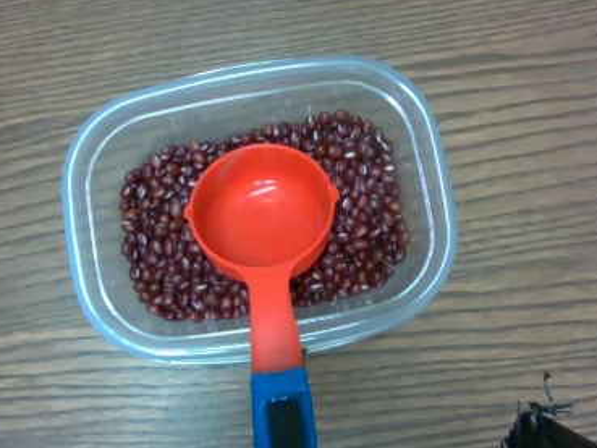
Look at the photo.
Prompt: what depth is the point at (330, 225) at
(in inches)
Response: Looks like 9.2 inches.

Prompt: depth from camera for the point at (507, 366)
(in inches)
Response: Its depth is about 11.1 inches.

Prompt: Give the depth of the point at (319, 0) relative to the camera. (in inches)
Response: It's about 12.0 inches away.

